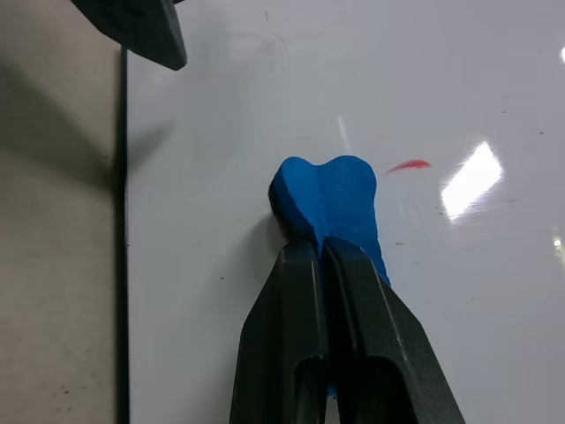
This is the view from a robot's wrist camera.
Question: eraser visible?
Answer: yes

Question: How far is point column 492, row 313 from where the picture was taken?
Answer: 0.104 metres

